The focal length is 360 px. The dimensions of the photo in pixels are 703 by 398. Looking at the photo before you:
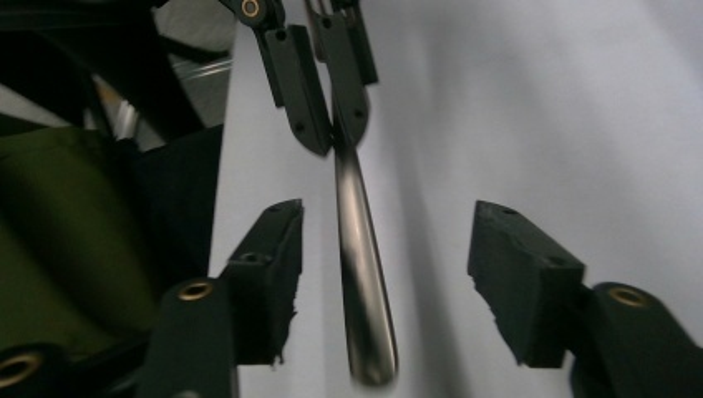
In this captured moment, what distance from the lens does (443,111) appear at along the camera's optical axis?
0.181 m

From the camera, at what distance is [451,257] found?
15.0 centimetres

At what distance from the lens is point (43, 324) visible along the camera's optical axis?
7.14 inches

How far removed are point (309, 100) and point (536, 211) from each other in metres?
0.103

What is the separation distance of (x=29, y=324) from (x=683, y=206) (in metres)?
0.297

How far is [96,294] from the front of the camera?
0.206m

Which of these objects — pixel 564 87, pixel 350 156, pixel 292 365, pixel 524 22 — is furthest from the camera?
pixel 524 22

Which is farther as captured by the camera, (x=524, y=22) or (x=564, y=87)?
(x=524, y=22)

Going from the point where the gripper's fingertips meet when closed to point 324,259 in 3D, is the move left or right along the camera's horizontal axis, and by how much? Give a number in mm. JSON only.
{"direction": "left", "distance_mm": 21}

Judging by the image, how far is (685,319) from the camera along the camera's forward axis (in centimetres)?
12.2

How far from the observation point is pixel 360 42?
0.378 ft

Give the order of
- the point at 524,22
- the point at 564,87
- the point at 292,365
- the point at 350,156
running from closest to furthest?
the point at 350,156
the point at 292,365
the point at 564,87
the point at 524,22

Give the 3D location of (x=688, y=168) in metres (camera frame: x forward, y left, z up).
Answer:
(0.143, -0.135, 0.012)

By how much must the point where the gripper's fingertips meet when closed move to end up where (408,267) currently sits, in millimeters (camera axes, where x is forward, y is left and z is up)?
(40, -15, -22)

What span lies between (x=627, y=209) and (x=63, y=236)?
0.292 m

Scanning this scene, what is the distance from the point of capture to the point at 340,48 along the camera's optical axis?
11.3 centimetres

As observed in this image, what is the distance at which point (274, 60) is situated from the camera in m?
0.116

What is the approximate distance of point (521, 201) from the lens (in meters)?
0.153

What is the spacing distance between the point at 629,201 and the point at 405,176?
91 mm

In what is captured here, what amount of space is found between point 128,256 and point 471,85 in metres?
0.229

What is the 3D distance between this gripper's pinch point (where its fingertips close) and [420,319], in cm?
5.4

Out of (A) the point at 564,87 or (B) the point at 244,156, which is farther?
(B) the point at 244,156

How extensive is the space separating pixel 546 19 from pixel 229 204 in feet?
0.641

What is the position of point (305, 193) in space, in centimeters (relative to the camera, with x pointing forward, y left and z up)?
(17.9, 2.2, 0.3)

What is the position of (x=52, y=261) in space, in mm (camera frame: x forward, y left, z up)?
(208, 174, -36)

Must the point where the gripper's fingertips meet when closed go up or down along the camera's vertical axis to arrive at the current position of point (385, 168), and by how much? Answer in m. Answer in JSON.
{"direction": "up", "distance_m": 0.021}
